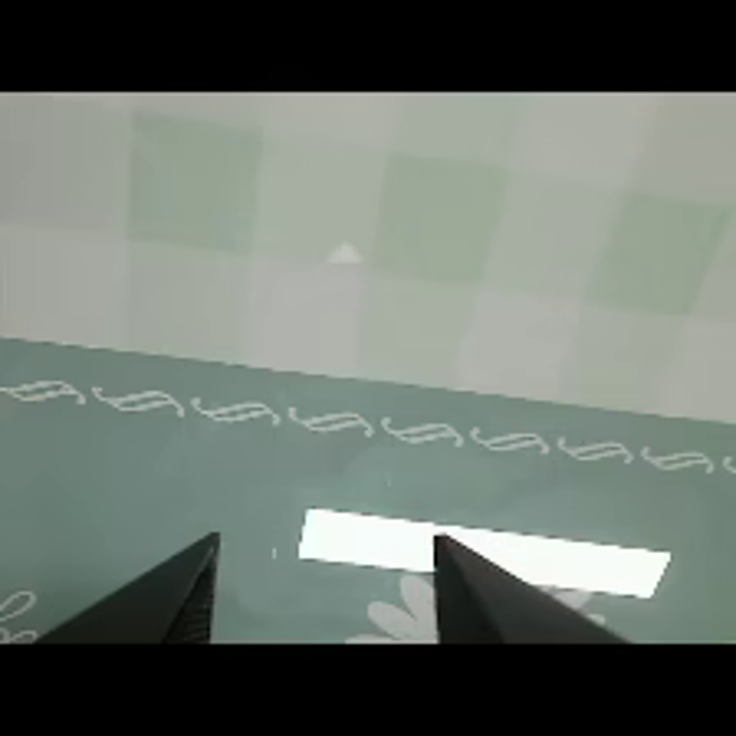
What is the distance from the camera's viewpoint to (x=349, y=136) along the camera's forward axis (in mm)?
240

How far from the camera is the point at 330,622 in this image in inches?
13.02

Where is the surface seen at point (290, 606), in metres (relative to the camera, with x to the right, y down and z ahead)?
(-0.012, 0.085, 0.325)

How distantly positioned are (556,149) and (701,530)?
0.179 metres

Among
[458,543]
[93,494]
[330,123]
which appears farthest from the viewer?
[93,494]

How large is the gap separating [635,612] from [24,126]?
0.313 metres

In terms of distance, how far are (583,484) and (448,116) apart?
0.156 meters

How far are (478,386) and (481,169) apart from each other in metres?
0.079

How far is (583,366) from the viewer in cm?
28.4

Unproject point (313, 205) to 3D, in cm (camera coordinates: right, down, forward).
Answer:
(-0.2, -6.8, 25.0)

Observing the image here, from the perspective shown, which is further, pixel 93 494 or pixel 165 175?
pixel 93 494

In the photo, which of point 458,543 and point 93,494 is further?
point 93,494

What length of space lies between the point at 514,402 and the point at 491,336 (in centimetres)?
3.0

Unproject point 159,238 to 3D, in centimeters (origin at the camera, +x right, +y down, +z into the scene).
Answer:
(-5.3, -5.7, 25.1)

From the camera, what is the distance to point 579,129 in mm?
244

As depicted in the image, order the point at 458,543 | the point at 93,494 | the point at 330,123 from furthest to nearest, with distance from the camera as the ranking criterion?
the point at 93,494 > the point at 330,123 > the point at 458,543

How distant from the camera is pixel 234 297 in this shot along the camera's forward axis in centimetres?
26.2

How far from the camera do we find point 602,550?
1.063ft

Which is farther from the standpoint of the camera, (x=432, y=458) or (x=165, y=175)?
(x=432, y=458)

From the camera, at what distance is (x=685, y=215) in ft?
0.852

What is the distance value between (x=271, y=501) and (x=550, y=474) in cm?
11.3

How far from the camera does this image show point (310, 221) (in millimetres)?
252

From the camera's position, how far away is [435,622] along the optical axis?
1.099 feet
